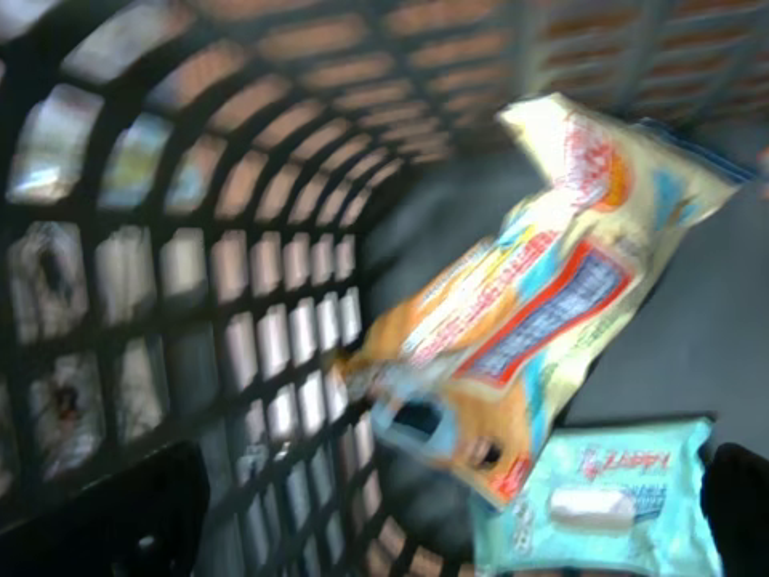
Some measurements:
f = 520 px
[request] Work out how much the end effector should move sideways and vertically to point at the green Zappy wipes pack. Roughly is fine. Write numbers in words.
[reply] eight centimetres to the right, fourteen centimetres down
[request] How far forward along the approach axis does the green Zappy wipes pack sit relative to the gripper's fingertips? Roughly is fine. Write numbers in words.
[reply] eleven centimetres
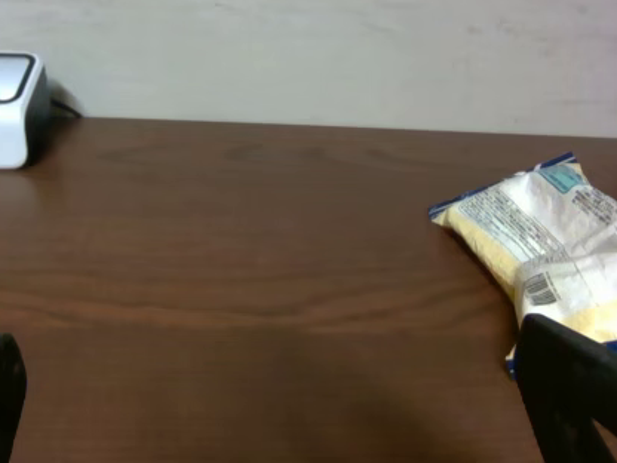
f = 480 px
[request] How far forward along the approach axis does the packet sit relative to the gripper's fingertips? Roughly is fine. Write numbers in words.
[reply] nineteen centimetres
